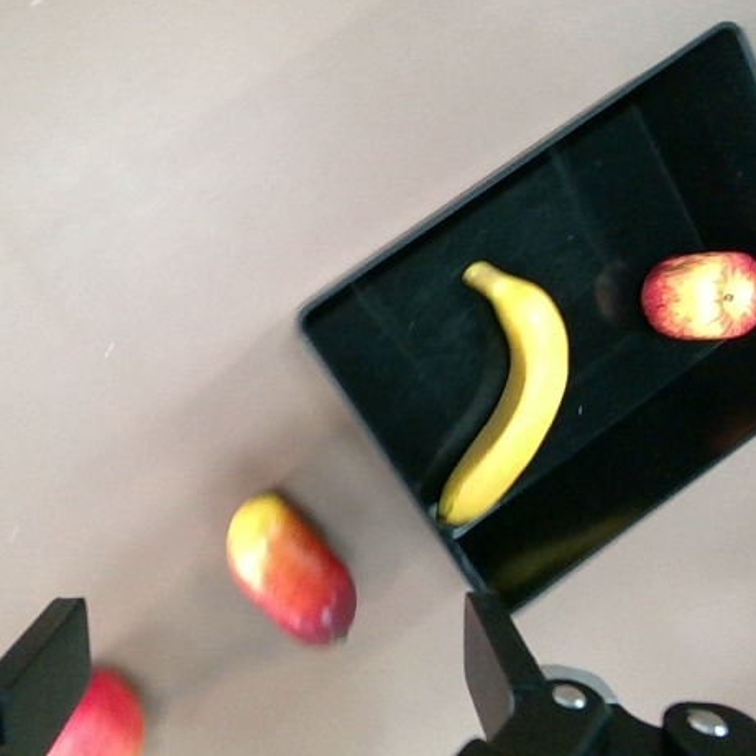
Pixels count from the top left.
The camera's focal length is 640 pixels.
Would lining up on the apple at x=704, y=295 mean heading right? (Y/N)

Y

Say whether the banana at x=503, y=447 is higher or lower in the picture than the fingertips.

higher

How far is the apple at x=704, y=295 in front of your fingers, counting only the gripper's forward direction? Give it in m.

0.283 m

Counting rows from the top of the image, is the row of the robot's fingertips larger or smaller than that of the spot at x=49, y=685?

smaller

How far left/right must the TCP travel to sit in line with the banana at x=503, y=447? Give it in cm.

14.3 cm to the right

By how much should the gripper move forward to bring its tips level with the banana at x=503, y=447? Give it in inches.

11.8 in

